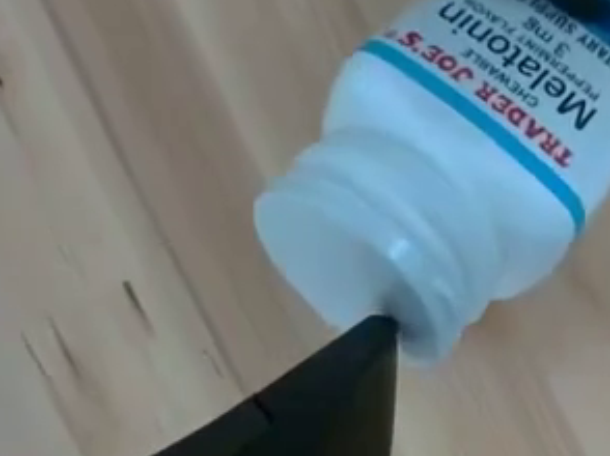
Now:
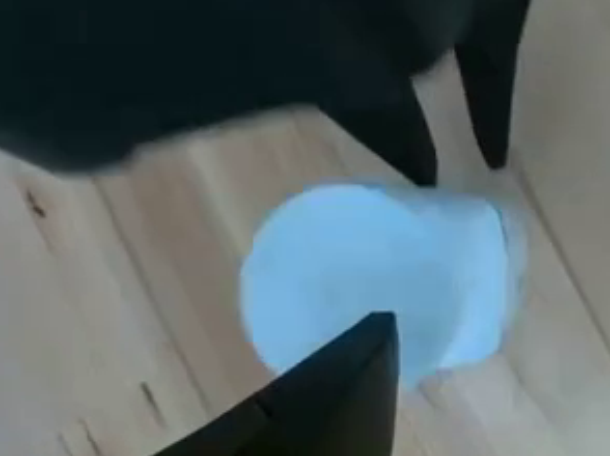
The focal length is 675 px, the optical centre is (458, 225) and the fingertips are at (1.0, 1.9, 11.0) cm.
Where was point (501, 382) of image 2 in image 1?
[557, 291]
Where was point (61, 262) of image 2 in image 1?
[22, 137]
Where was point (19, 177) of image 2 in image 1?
out of view
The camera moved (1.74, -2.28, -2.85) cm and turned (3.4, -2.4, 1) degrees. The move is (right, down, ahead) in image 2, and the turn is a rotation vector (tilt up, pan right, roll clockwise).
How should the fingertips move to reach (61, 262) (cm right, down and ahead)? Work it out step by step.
Same point in image 1: (22, 137)
Lens distortion: small
Corrected for the turn = (22, 137) rotated by (-3.4, 2.4, -1) degrees = (62, 186)
Shift in y = 186 - 262 = -76 px
Pixels from centre = 186 - 225 = -39 px
Depth = (focal length * move down - pixels from centre * move ahead) / shift = (675 * (-2.28) - (-39) * (-2.85)) / (-76) = (-1539 - 111.15) / (-76) = -1650.15 / (-76) = 21.7 cm
Right of the camera = (x - centre x) * depth / focal length = (61 - 458) * 21.7 / 675 = -12.8 cm
Down from the camera = (y - centre y) * depth / focal length = (262 - 225) * 21.7 / 675 = 1.2 cm
From the fingertips = (right, down, depth) - fingertips = (-12.8, 1.2, 21.7) - (1.0, 1.9, 11.0) = (-13.8, -0.7, 10.7) cm
Between the fingers? no
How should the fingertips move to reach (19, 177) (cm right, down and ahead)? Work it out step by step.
Same point in image 1: out of view, so can't triangulate
Depth by eye: about 22.4 cm
Right of the camera: about -14.8 cm
Down from the camera: about -1.6 cm
From the fingertips = (right, down, depth) - fingertips = (-14.8, -1.6, 22.4) - (1.0, 1.9, 11.0) = (-15.8, -3.5, 11.4) cm
Between the fingers? no
